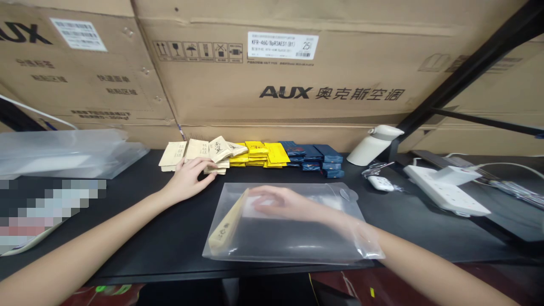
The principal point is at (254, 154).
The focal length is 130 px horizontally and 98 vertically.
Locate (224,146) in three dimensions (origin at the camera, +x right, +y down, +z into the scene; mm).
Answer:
(-82, -27, 360)

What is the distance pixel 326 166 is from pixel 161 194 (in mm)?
417

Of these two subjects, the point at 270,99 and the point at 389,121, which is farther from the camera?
the point at 389,121

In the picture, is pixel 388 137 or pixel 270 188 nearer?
pixel 270 188

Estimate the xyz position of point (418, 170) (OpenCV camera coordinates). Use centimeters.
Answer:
(52.1, 6.9, 42.6)

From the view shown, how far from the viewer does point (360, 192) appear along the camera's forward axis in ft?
1.17

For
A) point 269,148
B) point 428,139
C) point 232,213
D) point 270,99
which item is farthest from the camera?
point 428,139

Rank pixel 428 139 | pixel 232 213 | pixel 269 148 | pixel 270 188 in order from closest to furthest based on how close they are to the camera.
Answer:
pixel 232 213 < pixel 270 188 < pixel 269 148 < pixel 428 139

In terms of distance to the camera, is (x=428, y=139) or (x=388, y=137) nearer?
(x=388, y=137)

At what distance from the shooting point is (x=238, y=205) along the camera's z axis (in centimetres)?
24.9

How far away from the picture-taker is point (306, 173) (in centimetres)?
40.1

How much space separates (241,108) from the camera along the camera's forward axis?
0.37 m

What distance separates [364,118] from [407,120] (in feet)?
0.46

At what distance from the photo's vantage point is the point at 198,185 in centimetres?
27.8

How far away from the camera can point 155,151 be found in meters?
0.44

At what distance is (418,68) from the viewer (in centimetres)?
31.3

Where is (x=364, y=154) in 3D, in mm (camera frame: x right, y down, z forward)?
(359, 3, 435)

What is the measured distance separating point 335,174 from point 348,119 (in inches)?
9.13

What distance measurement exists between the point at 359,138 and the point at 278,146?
312mm

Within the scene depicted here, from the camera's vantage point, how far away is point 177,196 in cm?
25.3

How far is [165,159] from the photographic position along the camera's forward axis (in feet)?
1.24

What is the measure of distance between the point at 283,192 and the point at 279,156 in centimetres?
15.6

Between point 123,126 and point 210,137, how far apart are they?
0.815 feet
